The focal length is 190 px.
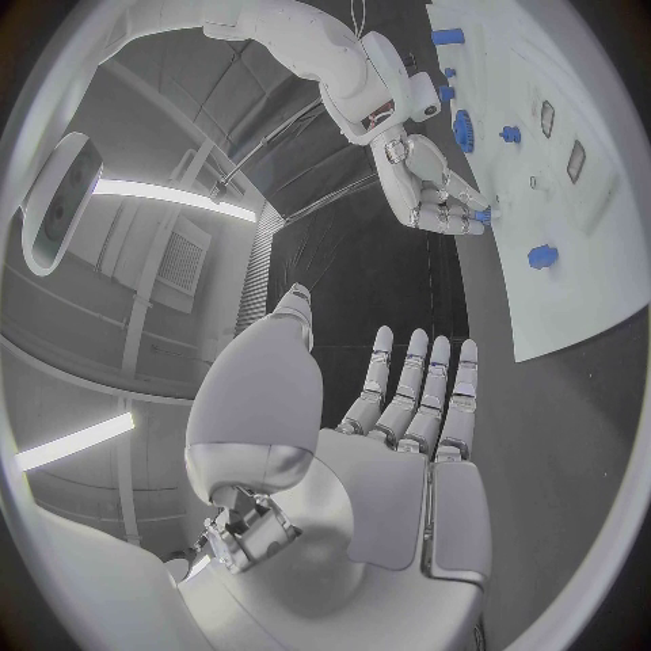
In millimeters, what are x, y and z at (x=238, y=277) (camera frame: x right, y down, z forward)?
(-1050, -469, 2000)

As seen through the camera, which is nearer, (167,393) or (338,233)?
(338,233)

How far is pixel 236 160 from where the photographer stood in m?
1.01

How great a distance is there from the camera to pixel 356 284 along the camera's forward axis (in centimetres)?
94.4

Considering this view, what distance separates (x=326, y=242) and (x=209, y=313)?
1793 mm

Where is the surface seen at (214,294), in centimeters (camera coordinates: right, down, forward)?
(-142.7, -32.7, 208.8)

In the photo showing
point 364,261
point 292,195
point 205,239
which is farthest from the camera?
point 205,239

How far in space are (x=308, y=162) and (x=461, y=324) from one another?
3.879 feet

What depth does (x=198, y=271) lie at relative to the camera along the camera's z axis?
1.99 m

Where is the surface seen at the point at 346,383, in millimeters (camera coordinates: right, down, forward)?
(93, 221, 895)

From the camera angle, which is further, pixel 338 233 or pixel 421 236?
pixel 338 233

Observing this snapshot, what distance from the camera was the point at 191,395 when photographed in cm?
174.4

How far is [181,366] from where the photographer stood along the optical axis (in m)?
1.81

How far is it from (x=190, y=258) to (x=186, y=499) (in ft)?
7.45

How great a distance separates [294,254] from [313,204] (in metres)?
0.36

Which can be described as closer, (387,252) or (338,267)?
(387,252)

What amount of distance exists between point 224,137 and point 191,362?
1987 mm

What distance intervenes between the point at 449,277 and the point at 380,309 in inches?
12.99

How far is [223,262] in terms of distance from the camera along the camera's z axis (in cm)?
211.6

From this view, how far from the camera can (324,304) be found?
41.68 inches

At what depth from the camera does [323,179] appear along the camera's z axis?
116.3 cm

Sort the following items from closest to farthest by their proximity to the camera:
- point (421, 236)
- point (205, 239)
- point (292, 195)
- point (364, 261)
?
point (421, 236)
point (364, 261)
point (292, 195)
point (205, 239)

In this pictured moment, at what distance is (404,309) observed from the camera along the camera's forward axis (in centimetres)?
76.2
